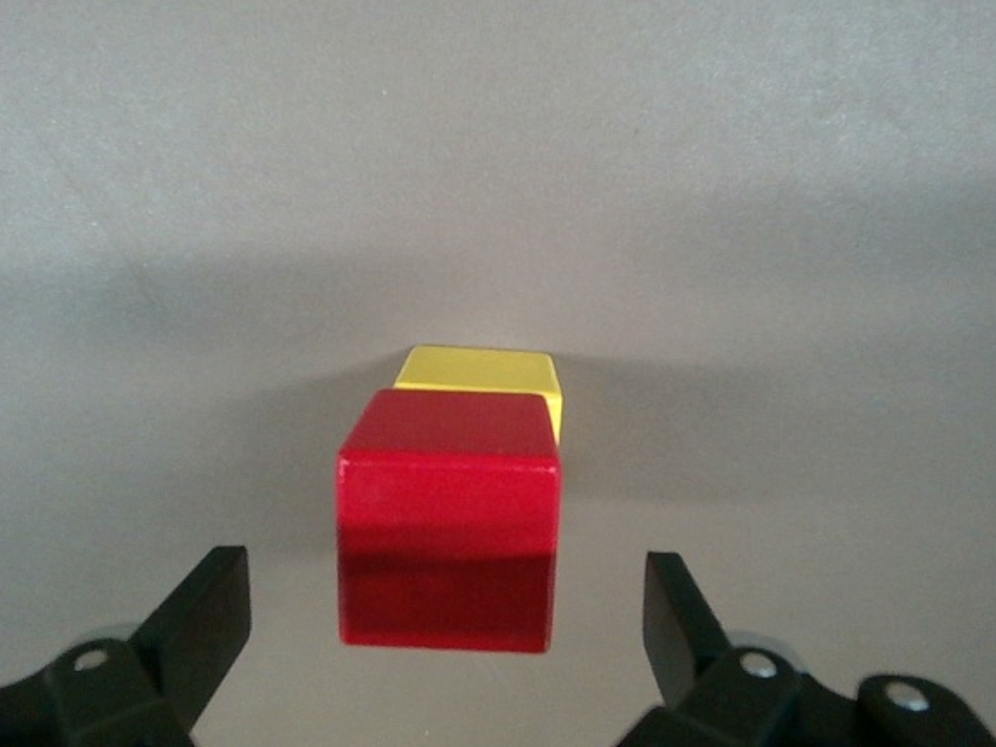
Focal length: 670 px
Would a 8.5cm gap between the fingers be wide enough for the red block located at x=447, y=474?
Yes
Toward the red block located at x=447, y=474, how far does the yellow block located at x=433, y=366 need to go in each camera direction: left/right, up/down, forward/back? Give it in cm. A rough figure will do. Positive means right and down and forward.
[1, 2, -7]
